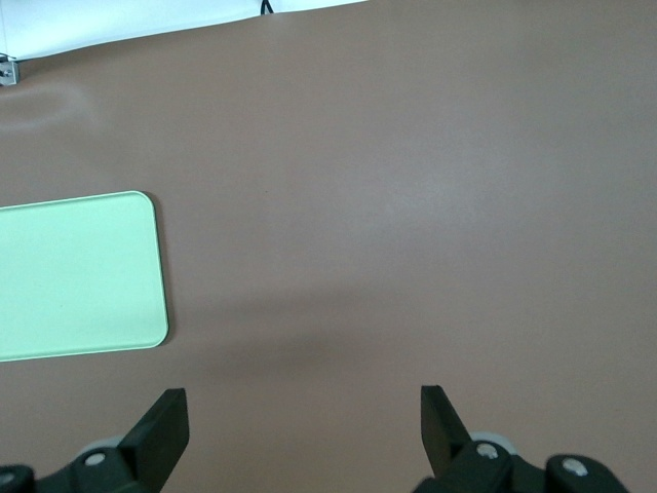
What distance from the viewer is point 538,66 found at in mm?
611

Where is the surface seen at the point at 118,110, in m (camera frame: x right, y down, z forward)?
(-0.361, -0.234, 0.670)

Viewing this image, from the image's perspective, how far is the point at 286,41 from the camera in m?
0.642

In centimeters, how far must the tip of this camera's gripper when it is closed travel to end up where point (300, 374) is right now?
51.8

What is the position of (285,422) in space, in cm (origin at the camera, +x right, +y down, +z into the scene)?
(-7.6, 29.2, 66.3)

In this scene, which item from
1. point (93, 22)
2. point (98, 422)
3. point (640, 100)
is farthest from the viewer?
point (98, 422)

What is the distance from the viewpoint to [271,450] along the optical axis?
2.189 ft

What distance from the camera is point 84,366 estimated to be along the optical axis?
27.19 inches

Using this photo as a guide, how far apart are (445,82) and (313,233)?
31.7 cm

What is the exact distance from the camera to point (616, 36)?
1.967 feet

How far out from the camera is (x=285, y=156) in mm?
649

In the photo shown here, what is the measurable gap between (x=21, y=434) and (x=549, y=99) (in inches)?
41.80

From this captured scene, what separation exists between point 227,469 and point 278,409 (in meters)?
0.142

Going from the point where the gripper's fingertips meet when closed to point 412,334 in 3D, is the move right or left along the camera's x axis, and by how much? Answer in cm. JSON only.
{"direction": "right", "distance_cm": 14.2}

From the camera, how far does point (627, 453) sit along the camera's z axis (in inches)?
24.32

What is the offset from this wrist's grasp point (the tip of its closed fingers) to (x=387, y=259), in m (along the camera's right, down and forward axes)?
(0.102, -0.042, 0.476)

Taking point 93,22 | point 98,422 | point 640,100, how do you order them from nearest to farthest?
point 640,100 → point 93,22 → point 98,422

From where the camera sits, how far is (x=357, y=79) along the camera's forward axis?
635 millimetres

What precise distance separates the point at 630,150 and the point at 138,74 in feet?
2.628

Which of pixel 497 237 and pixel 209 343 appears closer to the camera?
pixel 497 237

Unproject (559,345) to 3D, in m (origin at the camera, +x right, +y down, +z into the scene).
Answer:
(0.361, 0.154, 0.622)

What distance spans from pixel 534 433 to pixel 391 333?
0.277 metres

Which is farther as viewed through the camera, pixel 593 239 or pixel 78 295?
pixel 78 295

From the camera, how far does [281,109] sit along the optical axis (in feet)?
2.121

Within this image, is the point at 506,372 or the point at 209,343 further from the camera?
the point at 209,343

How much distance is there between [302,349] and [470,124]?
451mm

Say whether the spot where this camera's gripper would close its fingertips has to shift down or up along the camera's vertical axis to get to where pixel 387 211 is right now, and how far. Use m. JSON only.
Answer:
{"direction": "up", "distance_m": 0.119}
